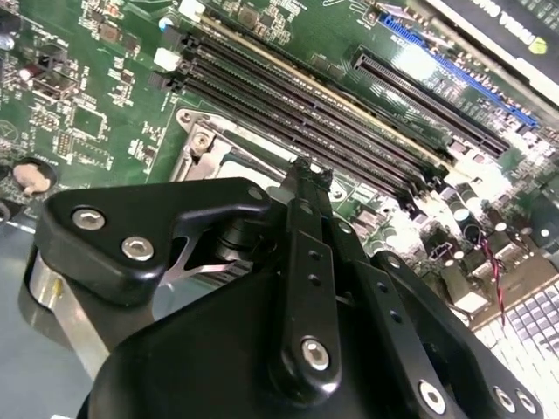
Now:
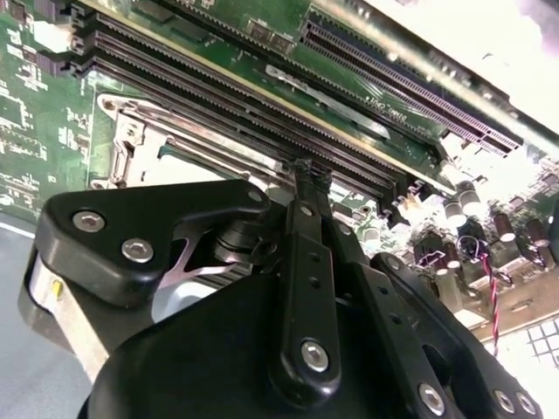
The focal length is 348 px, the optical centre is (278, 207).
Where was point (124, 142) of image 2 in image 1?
[191, 151]
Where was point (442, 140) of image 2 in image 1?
[448, 148]
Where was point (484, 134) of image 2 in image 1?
[482, 140]
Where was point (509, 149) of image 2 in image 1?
[500, 151]
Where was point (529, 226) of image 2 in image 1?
[515, 219]
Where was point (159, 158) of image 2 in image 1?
[221, 165]
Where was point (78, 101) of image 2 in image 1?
[156, 116]
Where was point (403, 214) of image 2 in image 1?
[423, 208]
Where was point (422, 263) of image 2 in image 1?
[433, 255]
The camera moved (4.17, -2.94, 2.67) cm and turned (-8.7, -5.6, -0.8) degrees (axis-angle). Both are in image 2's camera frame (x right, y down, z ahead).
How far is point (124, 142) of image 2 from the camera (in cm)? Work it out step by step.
Match in image 1: (191, 151)
Lens distortion: small
With the camera's turn undone = (191, 151) rotated by (8.7, 5.6, 0.8) degrees = (225, 96)
Shift in x = 225 - 124 = 101 px
Pixels from centre = 225 - 278 = -53 px
Depth = (focal length * move right - pixels from centre * move ahead) / shift = (348 * 4.17 - (-53) * 2.67) / 101 = (1451.16 - (-141.51)) / 101 = 1592.67 / 101 = 15.8 cm
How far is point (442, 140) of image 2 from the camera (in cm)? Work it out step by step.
Match in image 1: (448, 148)
Lens distortion: small
With the camera's turn undone = (448, 148) rotated by (8.7, 5.6, 0.8) degrees = (502, 90)
Shift in x = 502 - 442 = 60 px
Pixels from centre = 502 - 278 = 224 px
Depth = (focal length * move right - pixels from centre * move ahead) / shift = (348 * 4.17 - 224 * 2.67) / 60 = (1451.16 - 598.08) / 60 = 853.08 / 60 = 14.2 cm
